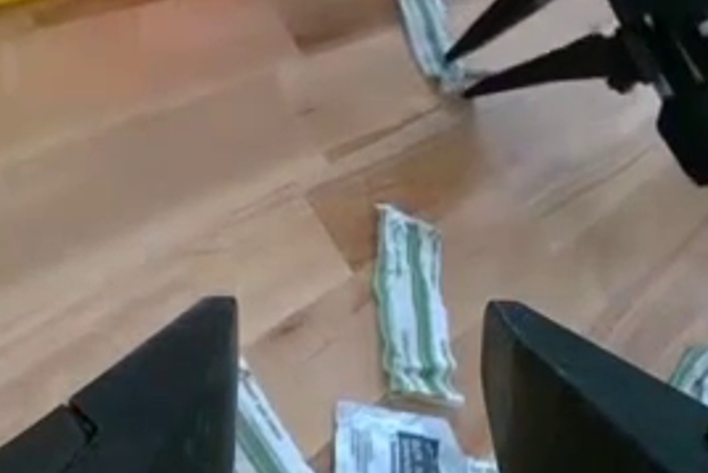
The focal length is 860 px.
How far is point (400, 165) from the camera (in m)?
0.38
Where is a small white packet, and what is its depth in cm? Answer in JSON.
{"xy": [400, 466], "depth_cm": 31.0}
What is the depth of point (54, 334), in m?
0.27
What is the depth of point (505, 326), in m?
0.10
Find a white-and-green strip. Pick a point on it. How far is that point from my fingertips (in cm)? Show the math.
Where the fingertips would meet: at (360, 347), depth ≈ 11.0 cm
White-and-green strip: at (418, 360), depth ≈ 33.8 cm
Ahead = object depth − fingertip depth = 33.8 − 11.0 = 22.8 cm
Right of the fingertips ≈ 4.4 cm
Down from the fingertips ≈ 4.5 cm
Total distance = √(ahead² + right² + down²) = √(22.8² + 4.4² + 4.5²) = 23.7 cm
